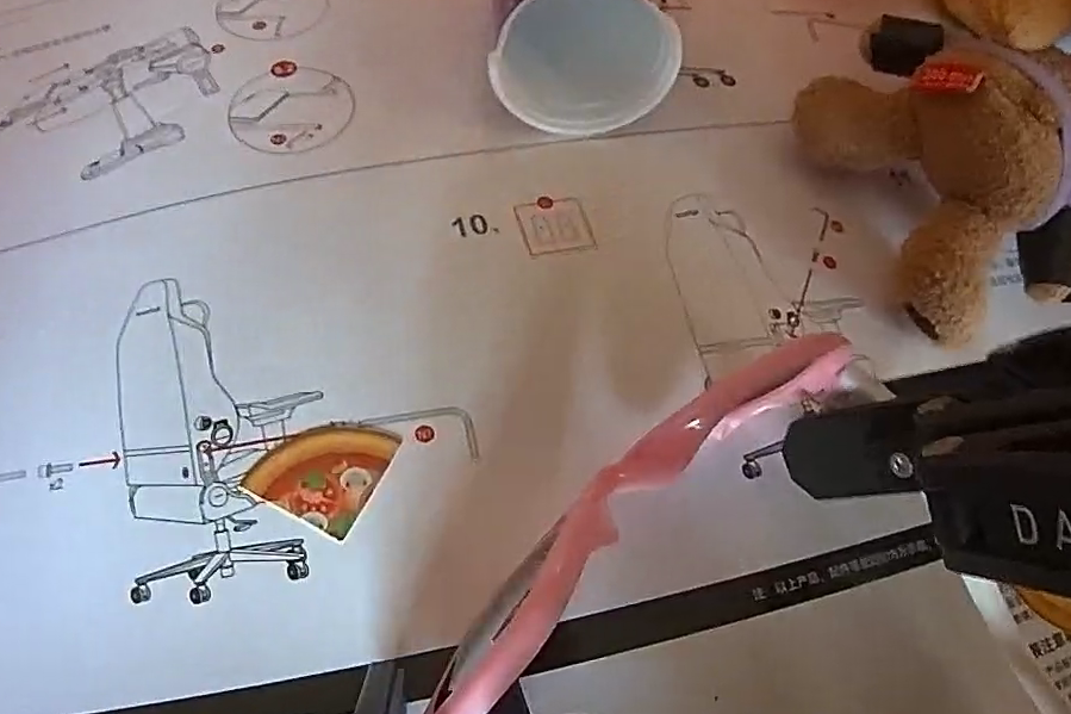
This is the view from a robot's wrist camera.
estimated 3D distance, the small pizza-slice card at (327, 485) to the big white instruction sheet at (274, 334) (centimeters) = 4
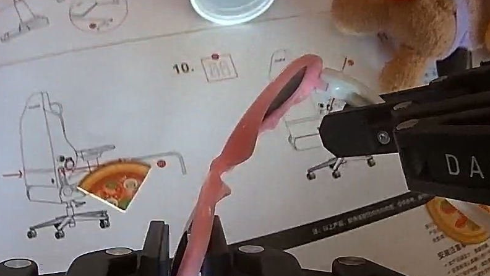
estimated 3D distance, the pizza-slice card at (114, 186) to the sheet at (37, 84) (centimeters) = 8
